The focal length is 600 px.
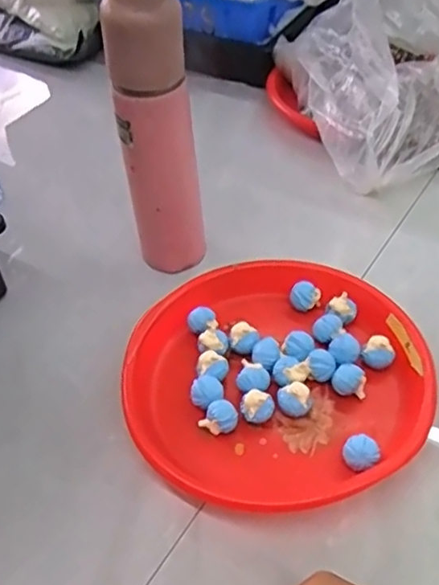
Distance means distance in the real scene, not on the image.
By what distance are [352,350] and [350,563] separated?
0.588 feet

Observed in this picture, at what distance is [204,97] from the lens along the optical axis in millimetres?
859

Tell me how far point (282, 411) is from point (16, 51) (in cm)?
77.9

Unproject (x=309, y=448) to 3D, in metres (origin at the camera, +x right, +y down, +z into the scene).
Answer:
(0.073, 0.126, 0.470)

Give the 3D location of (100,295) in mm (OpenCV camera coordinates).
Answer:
(-121, 4, 616)

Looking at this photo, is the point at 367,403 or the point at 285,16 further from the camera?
the point at 285,16

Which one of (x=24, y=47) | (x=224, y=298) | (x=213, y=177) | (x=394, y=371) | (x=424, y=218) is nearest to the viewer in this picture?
(x=394, y=371)

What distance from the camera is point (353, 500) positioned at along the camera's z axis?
441 mm

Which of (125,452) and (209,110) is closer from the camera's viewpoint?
(125,452)

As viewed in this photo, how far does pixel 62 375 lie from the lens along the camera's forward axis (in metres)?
0.55

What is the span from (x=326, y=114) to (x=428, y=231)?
0.18 metres

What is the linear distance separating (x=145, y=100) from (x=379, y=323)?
275mm

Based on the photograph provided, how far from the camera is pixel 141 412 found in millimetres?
487

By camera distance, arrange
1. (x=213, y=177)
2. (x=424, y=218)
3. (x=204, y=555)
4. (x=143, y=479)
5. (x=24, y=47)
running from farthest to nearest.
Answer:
(x=24, y=47) > (x=213, y=177) > (x=424, y=218) > (x=143, y=479) > (x=204, y=555)

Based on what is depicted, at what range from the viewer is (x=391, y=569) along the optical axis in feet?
1.34

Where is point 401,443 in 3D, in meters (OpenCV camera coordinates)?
(0.138, 0.114, 0.443)

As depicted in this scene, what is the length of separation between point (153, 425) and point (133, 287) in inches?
7.12

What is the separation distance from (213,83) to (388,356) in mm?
527

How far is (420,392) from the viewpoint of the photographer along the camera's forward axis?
47.4cm

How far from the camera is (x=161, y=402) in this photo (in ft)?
1.63

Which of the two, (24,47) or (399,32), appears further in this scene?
(24,47)

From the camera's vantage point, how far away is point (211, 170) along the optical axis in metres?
0.78

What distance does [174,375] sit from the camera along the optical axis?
1.707 ft
